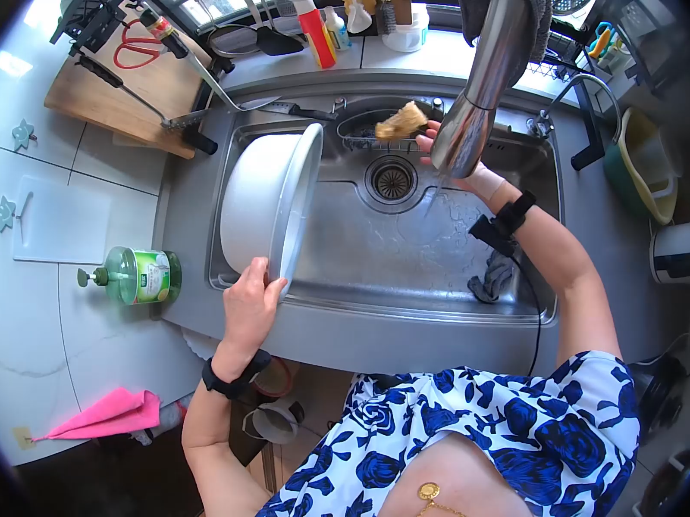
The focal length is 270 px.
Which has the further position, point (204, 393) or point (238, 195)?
point (238, 195)

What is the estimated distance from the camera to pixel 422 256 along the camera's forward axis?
654 mm

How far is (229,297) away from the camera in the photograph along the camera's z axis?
30.0 centimetres

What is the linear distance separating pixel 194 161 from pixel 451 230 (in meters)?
0.673

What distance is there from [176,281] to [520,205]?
0.723 meters

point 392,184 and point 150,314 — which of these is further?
point 392,184

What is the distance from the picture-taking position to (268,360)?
0.356 meters

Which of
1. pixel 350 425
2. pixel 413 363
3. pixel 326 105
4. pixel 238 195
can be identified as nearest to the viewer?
pixel 350 425

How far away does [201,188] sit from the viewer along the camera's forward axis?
1.806ft

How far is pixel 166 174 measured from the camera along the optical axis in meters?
0.556

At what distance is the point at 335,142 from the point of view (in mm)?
637

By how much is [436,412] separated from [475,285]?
43.3 cm

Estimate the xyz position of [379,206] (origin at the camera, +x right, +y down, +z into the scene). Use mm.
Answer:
(90, -136, 685)

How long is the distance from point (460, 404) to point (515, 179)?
1.944 feet

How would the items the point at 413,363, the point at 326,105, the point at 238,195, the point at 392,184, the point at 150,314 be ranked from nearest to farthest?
the point at 238,195
the point at 413,363
the point at 326,105
the point at 150,314
the point at 392,184

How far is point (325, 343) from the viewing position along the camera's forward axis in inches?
18.17

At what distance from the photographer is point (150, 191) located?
54.0 cm

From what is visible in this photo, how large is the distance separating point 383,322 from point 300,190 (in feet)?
1.099

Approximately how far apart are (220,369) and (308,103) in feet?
1.772

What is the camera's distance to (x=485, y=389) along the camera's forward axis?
24.1 cm

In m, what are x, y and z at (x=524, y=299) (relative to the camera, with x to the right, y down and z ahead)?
(0.467, 0.112, 0.572)

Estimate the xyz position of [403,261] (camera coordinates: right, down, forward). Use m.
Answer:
(0.148, 0.008, 0.662)
